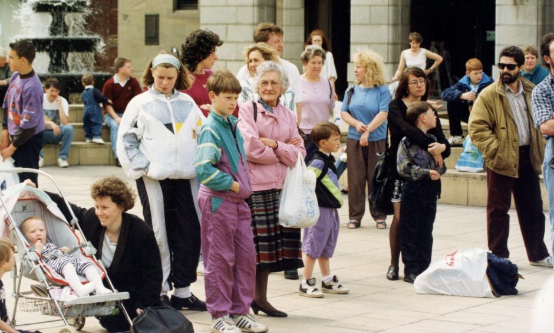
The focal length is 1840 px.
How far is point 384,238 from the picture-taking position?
2041 cm

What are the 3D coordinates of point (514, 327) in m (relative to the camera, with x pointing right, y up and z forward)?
(1.69, -1.14, 13.11)

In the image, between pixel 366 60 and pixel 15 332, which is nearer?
pixel 15 332

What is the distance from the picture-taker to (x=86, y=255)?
41.0 ft

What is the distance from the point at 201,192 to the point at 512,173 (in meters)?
4.94

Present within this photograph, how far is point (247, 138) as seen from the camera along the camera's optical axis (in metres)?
13.6

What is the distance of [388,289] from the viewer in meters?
15.8

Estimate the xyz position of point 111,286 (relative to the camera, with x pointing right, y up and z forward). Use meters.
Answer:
(-1.10, -0.80, 12.27)

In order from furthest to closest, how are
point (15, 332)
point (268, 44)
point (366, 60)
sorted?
point (366, 60) > point (268, 44) > point (15, 332)

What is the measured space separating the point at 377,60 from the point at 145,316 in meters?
8.70

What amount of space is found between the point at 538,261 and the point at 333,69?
12170 mm

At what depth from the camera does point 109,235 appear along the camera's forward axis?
13.1m

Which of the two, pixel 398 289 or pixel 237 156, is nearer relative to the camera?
pixel 237 156

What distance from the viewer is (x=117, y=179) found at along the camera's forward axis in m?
13.0

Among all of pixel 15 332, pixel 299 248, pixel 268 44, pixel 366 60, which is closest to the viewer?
pixel 15 332

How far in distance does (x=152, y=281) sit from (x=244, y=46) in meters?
28.9

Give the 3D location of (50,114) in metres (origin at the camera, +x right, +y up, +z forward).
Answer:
(-4.13, 0.94, 33.61)

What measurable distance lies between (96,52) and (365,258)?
36.9 meters

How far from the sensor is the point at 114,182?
42.1ft

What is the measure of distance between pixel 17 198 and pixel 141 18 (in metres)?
41.9

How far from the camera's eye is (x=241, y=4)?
4160 cm

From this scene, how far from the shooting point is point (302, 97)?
18.9m

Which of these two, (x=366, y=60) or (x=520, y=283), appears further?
(x=366, y=60)
